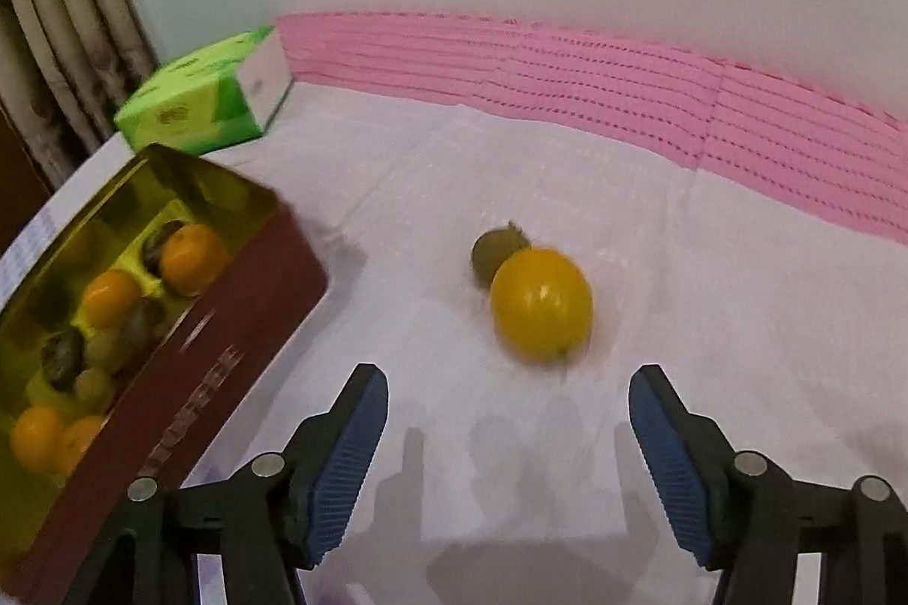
The side of the image the green tissue pack must move toward to reach the yellow fruit at 541,300 is the right.
Along the image's vertical axis, the yellow fruit at 541,300 is displaced from the green tissue pack in this direction: down.
the green tissue pack is the destination; in depth from the camera, the yellow fruit at 541,300 goes farther
